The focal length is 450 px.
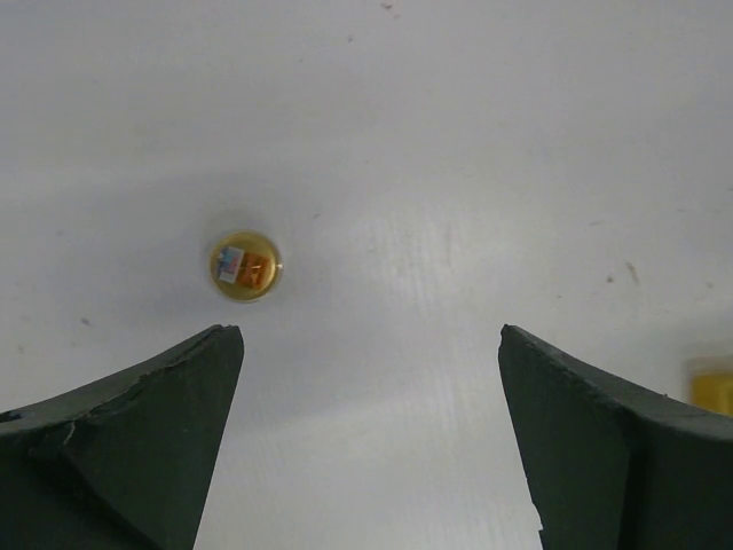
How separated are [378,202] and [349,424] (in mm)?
129

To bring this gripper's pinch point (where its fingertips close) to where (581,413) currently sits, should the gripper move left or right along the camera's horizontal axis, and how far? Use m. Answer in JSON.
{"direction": "right", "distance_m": 0.042}

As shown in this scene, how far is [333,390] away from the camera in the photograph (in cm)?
25.9

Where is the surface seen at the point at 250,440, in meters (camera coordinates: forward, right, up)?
(0.254, -0.066, -0.091)

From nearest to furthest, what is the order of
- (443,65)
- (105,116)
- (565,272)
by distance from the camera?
(105,116), (443,65), (565,272)

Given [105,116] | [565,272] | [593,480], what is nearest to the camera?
[593,480]

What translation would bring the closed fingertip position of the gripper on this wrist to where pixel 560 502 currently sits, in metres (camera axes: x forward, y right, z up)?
(-0.051, 0.043, -0.031)

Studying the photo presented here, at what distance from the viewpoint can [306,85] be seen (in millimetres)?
244

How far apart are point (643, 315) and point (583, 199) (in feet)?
0.279

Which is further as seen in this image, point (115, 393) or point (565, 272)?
point (565, 272)

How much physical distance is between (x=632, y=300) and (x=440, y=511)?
17.9cm

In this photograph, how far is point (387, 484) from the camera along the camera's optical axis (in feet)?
0.877

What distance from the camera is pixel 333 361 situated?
0.845 ft

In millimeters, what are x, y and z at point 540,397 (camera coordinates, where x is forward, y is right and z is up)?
(110, 42, -29)

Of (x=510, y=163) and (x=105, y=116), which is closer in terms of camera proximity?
(x=105, y=116)

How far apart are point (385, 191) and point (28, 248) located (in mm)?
191

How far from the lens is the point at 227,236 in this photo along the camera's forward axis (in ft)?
0.793

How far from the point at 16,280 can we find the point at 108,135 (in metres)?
0.089

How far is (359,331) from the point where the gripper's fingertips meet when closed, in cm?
11.0

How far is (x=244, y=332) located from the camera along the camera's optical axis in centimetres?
24.9

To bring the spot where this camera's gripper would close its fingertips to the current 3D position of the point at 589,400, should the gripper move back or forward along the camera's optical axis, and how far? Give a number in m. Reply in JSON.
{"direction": "back", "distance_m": 0.065}

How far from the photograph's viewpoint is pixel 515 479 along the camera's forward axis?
0.280m

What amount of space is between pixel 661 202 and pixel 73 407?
1.049ft

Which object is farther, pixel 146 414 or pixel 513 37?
pixel 513 37

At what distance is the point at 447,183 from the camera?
0.260m

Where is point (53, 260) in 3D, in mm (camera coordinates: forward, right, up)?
(232, -164, 10)

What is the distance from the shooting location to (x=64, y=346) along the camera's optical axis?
9.28 inches
